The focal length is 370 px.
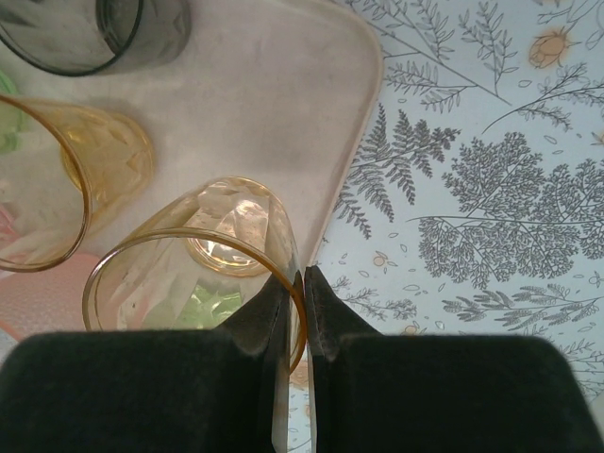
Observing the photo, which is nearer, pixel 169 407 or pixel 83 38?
pixel 169 407

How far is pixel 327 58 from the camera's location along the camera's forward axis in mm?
220

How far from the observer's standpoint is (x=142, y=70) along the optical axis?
229 millimetres

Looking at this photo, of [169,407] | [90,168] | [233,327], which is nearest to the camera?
[169,407]

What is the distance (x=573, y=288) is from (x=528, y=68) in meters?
0.15

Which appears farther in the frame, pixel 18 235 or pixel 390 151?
pixel 18 235

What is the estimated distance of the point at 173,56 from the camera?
0.713 ft

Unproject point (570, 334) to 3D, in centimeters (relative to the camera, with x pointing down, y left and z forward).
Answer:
(8.1, -19.6, 27.0)

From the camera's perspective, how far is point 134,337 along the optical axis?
0.114ft

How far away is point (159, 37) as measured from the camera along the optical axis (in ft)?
0.58

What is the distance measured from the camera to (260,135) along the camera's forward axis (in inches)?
9.36

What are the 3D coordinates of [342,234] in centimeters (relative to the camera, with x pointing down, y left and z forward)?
(0.7, -2.7, 25.8)

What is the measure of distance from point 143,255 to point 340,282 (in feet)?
0.51

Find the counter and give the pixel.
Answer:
(491, 189)

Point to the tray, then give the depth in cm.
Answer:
[269, 104], 23.1 cm

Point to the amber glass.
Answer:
(212, 231)

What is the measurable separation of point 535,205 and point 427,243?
7.3 cm

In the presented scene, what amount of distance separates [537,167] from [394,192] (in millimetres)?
91

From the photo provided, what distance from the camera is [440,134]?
232 millimetres

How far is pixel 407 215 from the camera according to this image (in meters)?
0.25
